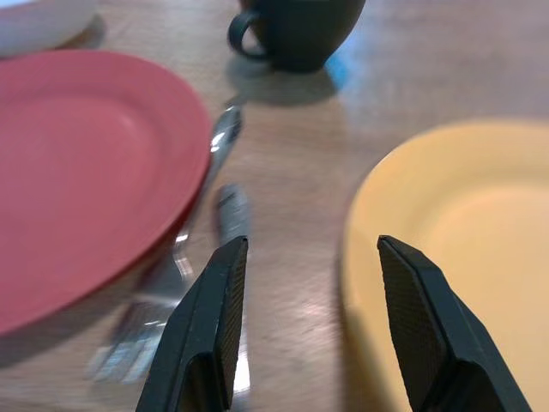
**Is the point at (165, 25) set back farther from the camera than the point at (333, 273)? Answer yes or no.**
yes

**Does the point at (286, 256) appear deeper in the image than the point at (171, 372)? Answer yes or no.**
yes

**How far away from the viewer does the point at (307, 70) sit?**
roughly 0.257 m

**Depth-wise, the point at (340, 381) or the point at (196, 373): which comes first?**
the point at (196, 373)

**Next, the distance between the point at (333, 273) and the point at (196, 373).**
roughly 0.098 m

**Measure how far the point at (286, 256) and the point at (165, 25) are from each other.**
roughly 0.244 m

